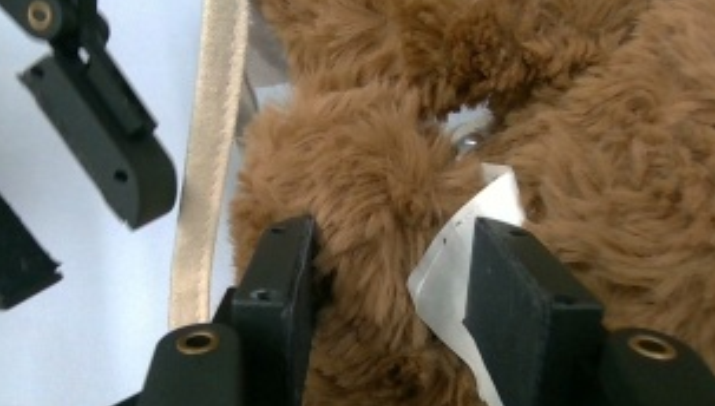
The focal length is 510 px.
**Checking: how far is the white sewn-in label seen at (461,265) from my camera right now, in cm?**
The camera is 10.2 cm from the white sewn-in label seen at (461,265).

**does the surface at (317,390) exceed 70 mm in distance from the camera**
yes

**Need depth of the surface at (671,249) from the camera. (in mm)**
Roughly 107 mm.

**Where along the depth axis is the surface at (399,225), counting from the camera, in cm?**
That's 10.2 cm.

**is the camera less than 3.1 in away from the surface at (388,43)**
no

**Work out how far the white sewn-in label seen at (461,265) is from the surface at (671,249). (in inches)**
The distance is about 1.8 in.

